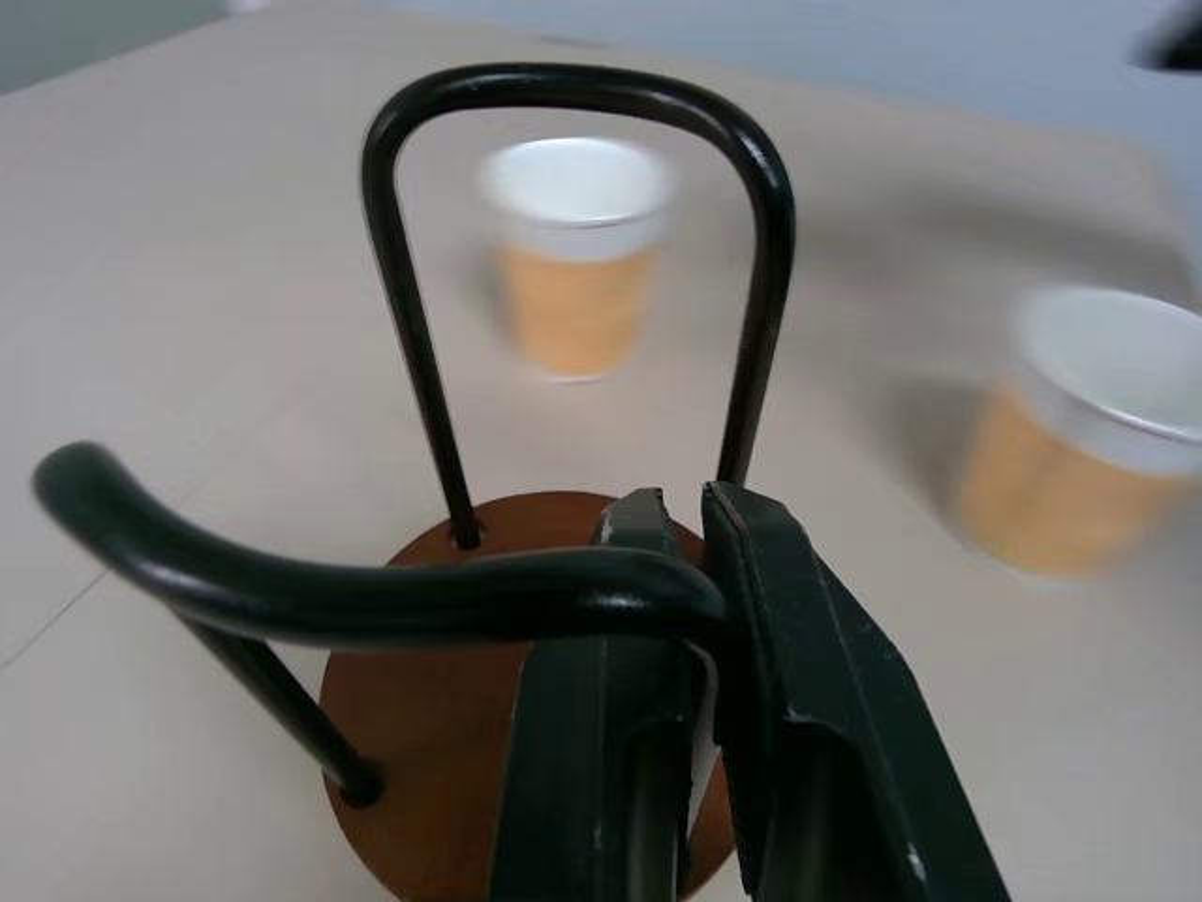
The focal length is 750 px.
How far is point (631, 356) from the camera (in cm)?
34.3
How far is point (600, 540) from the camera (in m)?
0.082
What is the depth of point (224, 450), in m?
0.292
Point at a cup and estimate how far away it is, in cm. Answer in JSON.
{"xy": [1086, 446], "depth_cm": 22.2}
